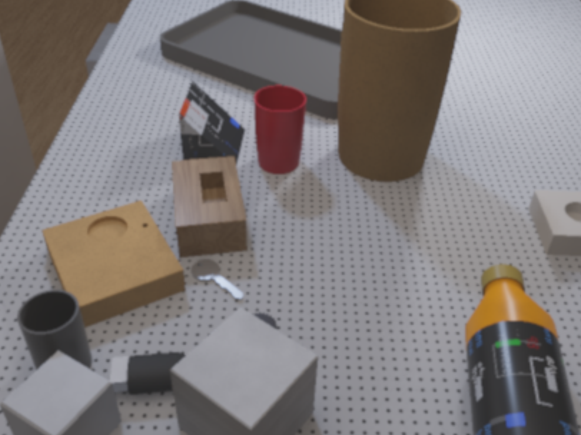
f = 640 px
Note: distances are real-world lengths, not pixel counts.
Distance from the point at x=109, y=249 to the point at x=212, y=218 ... 8.1 centimetres
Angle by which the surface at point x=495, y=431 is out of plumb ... 40°
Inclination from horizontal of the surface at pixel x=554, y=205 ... 0°
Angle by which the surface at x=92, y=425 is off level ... 90°
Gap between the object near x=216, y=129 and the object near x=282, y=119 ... 1.9 centimetres
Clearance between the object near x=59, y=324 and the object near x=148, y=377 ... 1.8 centimetres
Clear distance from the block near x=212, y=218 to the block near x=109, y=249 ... 0.8 centimetres
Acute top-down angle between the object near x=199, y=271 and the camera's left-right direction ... 44°
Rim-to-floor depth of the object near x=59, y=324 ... 5.1 centimetres
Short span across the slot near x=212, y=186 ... 2.0 centimetres
